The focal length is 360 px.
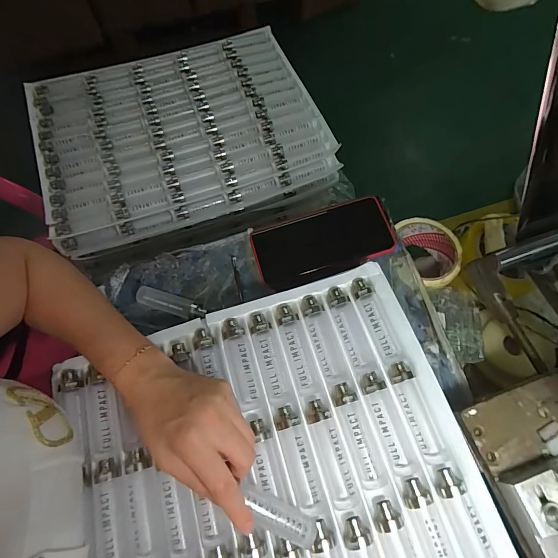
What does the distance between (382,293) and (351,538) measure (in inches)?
8.09

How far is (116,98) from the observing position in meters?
0.623

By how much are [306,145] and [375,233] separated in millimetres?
192

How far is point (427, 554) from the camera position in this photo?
10.52 inches

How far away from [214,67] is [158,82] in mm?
104

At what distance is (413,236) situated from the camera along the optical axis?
0.480 meters

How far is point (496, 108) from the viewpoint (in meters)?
0.999

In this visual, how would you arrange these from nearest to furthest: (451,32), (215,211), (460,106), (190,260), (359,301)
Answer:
(359,301), (190,260), (215,211), (460,106), (451,32)

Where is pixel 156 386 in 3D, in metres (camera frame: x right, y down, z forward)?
(-0.098, 0.087, 0.287)

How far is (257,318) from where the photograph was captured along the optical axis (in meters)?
0.342

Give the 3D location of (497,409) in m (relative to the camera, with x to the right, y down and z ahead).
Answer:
(0.185, 0.111, 0.303)

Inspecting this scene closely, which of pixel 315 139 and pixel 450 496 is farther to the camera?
pixel 315 139

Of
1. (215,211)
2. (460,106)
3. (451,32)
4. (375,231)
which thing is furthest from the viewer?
(451,32)

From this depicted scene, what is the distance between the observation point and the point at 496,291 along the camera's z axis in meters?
0.379

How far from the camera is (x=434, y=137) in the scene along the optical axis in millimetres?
1144

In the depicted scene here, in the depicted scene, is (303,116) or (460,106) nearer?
(303,116)

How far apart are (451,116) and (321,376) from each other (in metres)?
1.076

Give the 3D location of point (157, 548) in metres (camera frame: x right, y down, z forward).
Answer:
(-0.099, 0.219, 0.289)

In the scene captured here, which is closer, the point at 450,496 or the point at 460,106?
the point at 450,496

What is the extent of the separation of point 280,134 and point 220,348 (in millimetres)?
393

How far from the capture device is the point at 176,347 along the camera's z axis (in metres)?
0.341

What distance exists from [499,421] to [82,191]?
58.9 centimetres

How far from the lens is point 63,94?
617 millimetres
